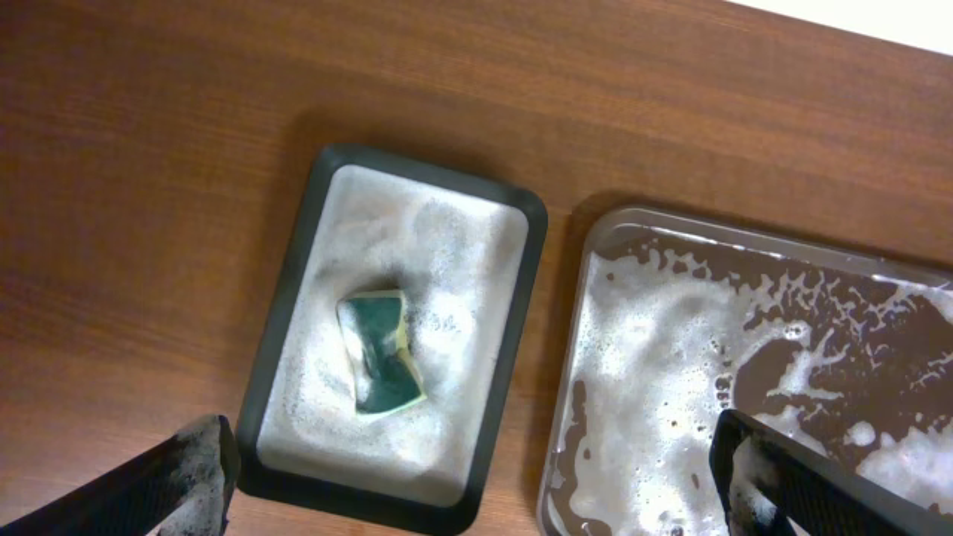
Is the green sponge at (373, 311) sitting left or right of the fingertips?
left

does the gripper need to shift left to line up with the foamy tray at (432, 231)
Write 1 for yes and 0 for no.
1

Estimate the distance between the camera and the green sponge. Give it in meters.
0.367

If the hand keeps moving straight where it points, how far until the fingertips are level with the foamy tray at (432, 231) (meters)?
0.312

